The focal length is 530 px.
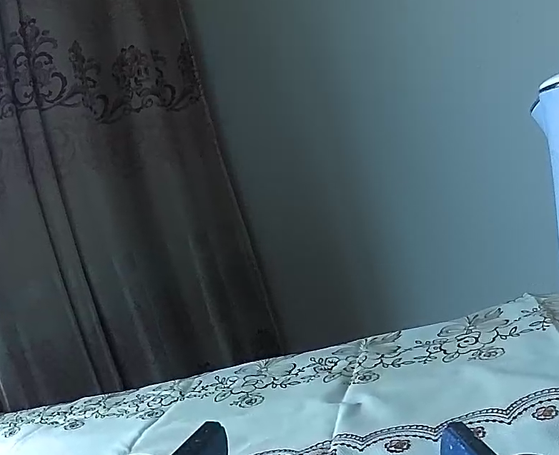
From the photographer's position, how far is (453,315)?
1.106 metres

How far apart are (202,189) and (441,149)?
2.004ft

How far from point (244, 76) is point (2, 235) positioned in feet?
2.316

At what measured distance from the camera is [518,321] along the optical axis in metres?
0.493

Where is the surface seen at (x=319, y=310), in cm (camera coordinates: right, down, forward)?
(9.8, 20.7, 132.1)

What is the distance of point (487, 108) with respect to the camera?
0.981 metres

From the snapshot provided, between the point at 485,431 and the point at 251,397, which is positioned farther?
the point at 251,397

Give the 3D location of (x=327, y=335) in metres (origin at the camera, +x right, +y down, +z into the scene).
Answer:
(0.120, 0.271, 1.320)

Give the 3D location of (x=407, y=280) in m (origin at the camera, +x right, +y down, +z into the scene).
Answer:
(0.282, 0.116, 1.159)

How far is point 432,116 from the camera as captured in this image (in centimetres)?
105.5

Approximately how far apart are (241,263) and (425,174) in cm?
54.6

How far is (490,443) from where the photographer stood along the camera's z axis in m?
0.307

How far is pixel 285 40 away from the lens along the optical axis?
123.6 centimetres

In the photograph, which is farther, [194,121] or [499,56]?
[194,121]

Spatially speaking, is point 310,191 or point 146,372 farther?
point 310,191

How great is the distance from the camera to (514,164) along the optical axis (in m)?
0.970

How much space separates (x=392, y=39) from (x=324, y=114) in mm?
234

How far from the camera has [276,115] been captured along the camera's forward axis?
1287 millimetres

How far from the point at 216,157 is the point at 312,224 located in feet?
1.047

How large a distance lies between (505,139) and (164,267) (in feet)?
2.639

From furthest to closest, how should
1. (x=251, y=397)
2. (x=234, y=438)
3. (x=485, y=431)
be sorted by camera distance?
1. (x=251, y=397)
2. (x=234, y=438)
3. (x=485, y=431)

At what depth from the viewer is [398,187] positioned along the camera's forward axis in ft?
3.709

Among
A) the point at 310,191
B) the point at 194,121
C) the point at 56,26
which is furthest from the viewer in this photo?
the point at 194,121
